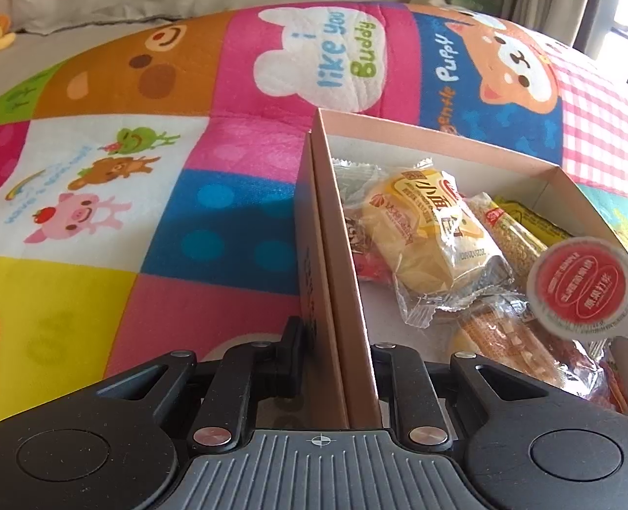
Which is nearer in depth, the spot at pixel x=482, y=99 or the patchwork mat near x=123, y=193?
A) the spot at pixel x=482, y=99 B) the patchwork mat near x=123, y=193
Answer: B) the patchwork mat near x=123, y=193
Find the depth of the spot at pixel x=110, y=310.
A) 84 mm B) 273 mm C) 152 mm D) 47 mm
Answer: C) 152 mm
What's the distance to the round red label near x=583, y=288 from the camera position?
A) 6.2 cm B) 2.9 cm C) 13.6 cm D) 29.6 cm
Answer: C) 13.6 cm
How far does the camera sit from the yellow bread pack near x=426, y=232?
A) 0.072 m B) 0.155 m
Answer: B) 0.155 m
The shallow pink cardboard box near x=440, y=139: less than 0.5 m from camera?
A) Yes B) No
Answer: A) Yes
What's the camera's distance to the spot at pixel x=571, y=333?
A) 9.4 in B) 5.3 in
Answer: B) 5.3 in
